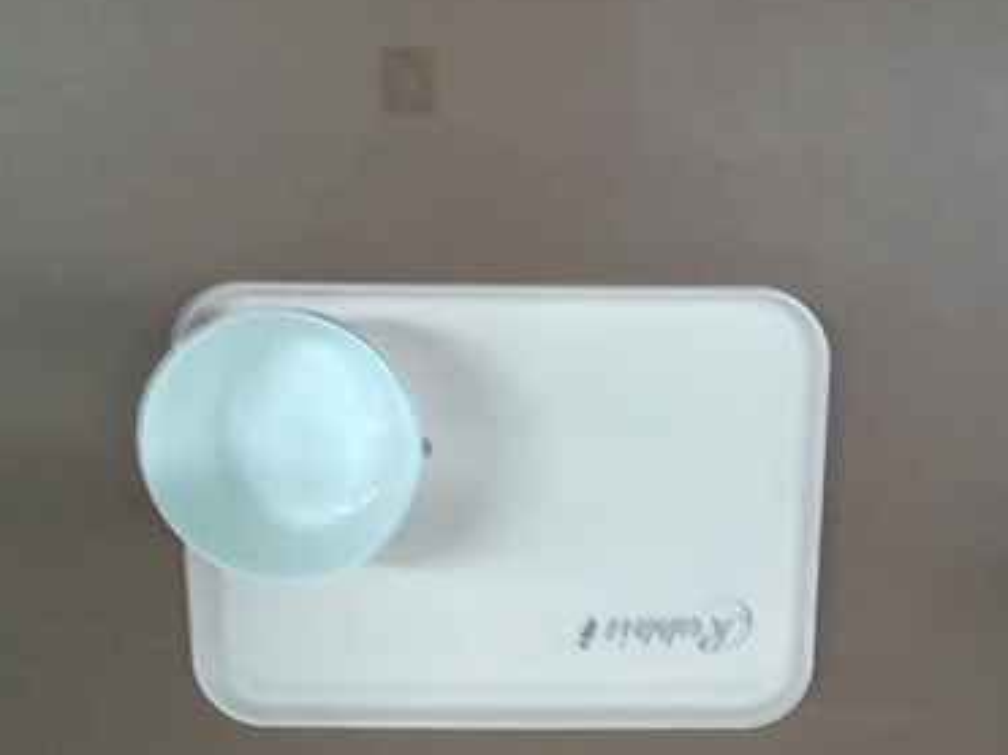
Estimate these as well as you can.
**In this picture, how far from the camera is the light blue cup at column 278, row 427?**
48.8 cm.

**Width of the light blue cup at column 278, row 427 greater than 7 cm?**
Yes.

